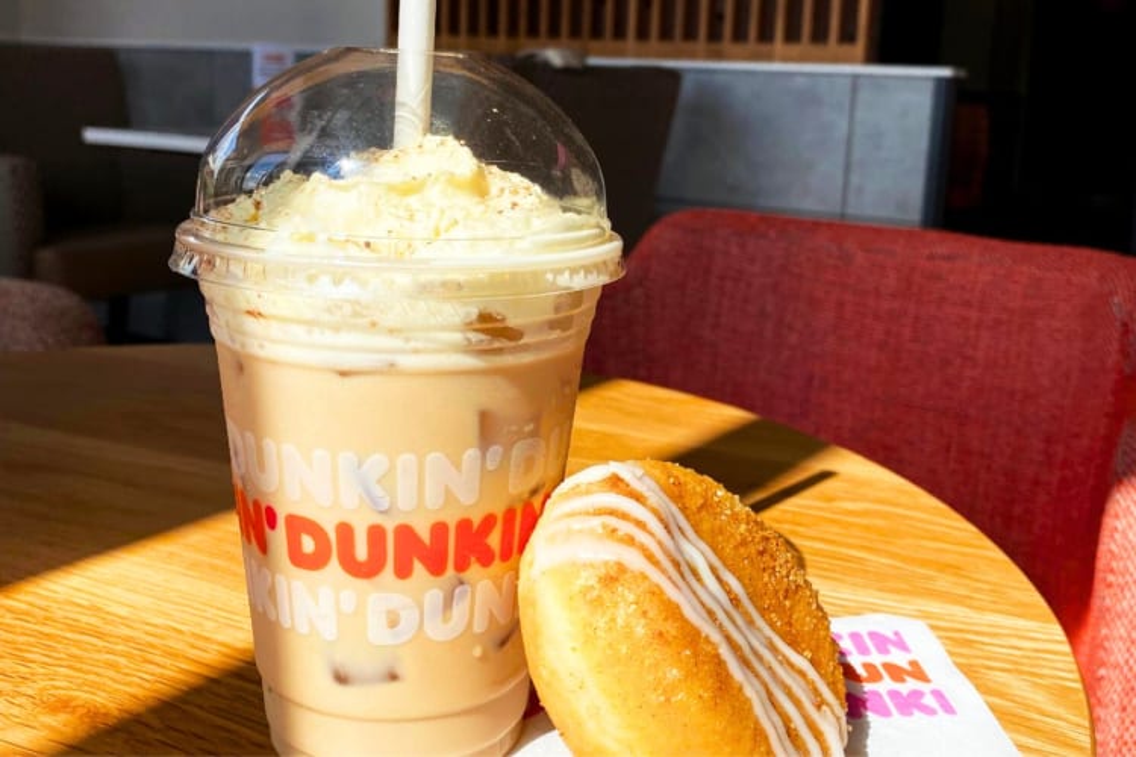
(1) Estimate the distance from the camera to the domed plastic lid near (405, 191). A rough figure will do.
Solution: 38 cm
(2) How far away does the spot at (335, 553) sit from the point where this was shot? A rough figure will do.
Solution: 38 cm
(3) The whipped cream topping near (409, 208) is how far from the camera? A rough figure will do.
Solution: 37 cm
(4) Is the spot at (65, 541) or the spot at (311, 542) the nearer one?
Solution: The spot at (311, 542)
